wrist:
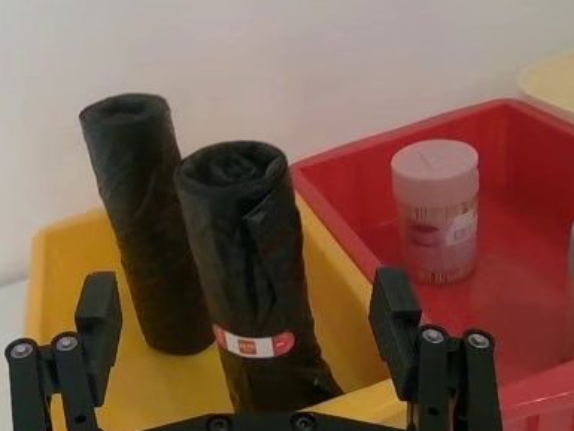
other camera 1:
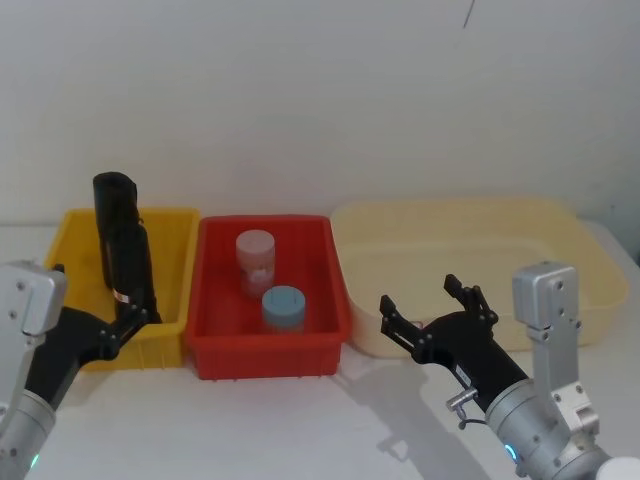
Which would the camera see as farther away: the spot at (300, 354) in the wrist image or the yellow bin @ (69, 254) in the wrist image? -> The yellow bin @ (69, 254) in the wrist image
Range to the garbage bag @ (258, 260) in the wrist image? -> 204 mm
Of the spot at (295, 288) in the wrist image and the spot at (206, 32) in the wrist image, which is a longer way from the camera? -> The spot at (206, 32) in the wrist image
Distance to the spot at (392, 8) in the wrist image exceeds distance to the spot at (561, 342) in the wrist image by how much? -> 167 mm
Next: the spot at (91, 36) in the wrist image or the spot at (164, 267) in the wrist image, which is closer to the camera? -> The spot at (164, 267) in the wrist image
